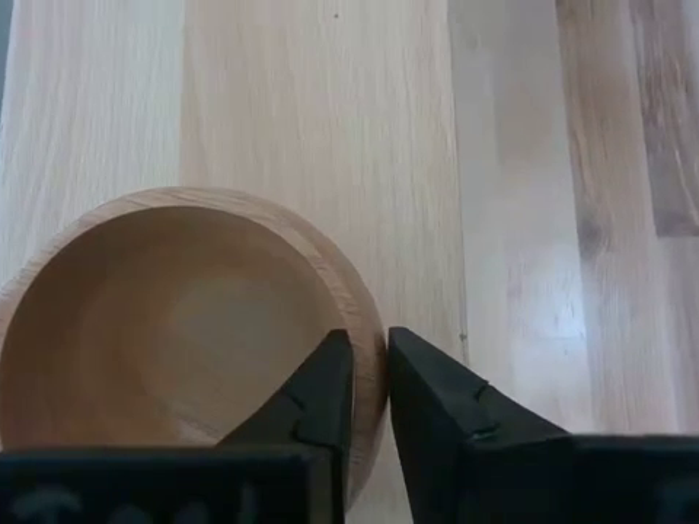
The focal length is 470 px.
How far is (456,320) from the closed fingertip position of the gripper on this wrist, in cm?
6.0

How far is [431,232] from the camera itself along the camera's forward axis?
0.165 m

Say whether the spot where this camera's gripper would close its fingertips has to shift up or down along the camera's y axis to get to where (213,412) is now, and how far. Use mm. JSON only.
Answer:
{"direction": "down", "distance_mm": 24}

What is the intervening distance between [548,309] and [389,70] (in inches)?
7.44

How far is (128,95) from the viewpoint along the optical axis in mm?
191

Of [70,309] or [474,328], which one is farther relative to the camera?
[474,328]

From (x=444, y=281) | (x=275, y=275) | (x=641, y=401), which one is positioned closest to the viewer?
(x=275, y=275)

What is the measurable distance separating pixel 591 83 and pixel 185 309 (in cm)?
30.1

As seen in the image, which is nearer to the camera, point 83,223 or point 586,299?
point 83,223

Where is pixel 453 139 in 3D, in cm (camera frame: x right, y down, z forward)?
(3.6, -4.3, 16.9)

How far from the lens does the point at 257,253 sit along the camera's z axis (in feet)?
0.400

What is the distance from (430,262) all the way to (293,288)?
57 millimetres

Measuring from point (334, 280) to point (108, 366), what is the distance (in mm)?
74

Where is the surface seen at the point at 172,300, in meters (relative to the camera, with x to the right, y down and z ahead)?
(-0.051, 0.011, 0.132)

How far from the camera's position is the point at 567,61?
12.54 inches

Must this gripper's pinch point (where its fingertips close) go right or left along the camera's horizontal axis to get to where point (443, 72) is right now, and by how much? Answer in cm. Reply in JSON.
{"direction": "right", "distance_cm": 3.1}

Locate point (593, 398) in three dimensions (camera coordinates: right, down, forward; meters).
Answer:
(0.143, 0.080, 0.285)

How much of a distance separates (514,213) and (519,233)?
13 mm

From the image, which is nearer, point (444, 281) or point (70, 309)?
point (70, 309)

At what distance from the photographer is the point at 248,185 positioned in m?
0.178

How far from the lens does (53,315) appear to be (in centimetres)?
11.3

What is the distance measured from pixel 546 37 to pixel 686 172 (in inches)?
4.84

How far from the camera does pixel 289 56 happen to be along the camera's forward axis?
18.3 cm

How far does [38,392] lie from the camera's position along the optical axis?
112 millimetres

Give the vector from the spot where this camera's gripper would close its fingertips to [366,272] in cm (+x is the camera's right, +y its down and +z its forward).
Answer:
(0.3, -1.5, 5.7)

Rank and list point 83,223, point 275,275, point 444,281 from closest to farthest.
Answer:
1. point 83,223
2. point 275,275
3. point 444,281

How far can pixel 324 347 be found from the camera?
0.093 meters
